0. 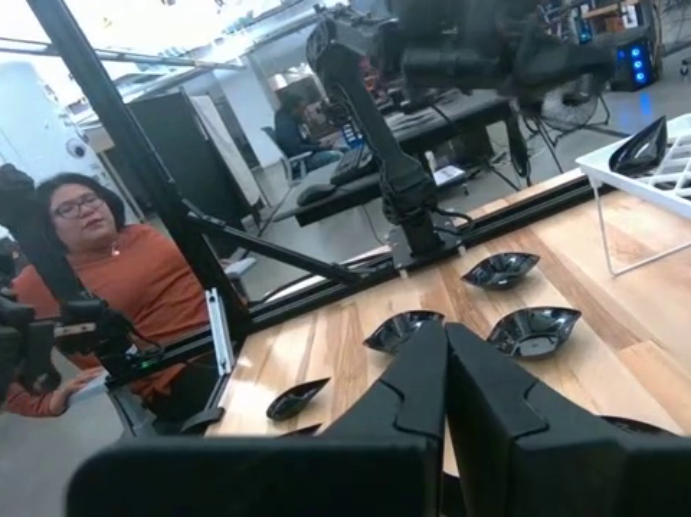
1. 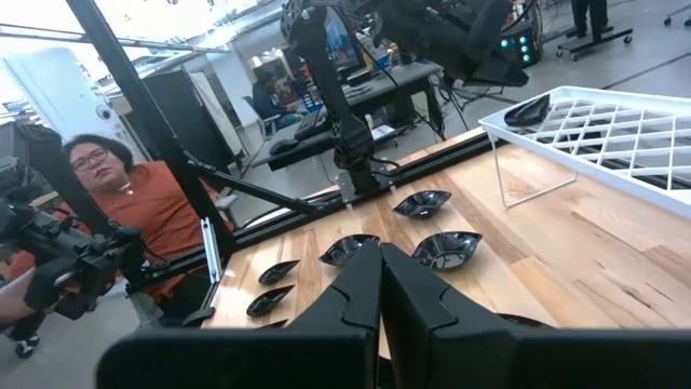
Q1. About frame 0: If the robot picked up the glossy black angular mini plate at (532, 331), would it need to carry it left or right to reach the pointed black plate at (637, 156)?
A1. right

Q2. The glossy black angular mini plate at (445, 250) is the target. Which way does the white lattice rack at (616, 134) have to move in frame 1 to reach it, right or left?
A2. left

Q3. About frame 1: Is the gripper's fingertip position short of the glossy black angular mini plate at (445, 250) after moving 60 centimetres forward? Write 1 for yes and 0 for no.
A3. 0

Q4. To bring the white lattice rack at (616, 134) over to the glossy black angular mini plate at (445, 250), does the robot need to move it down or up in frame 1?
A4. down

